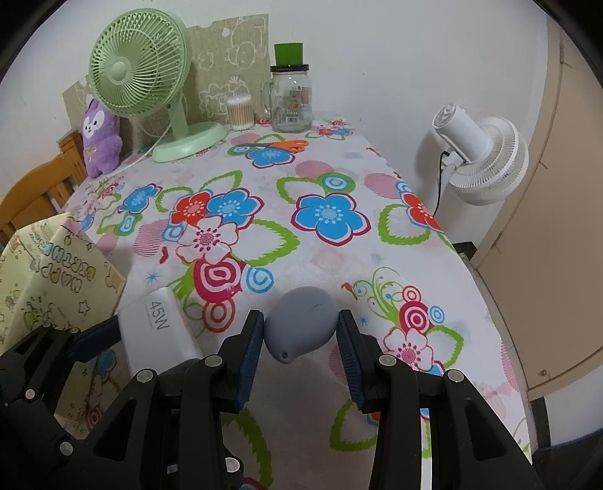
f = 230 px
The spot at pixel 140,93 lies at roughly twenty-three centimetres from the camera.
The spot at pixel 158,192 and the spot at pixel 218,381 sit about thirty-two centimetres from each other.
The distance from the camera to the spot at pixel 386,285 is eighteen centimetres.
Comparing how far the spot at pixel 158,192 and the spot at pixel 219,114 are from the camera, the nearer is the spot at pixel 158,192.
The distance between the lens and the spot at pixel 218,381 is seven centimetres.
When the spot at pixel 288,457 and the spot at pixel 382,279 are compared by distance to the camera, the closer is the spot at pixel 288,457.
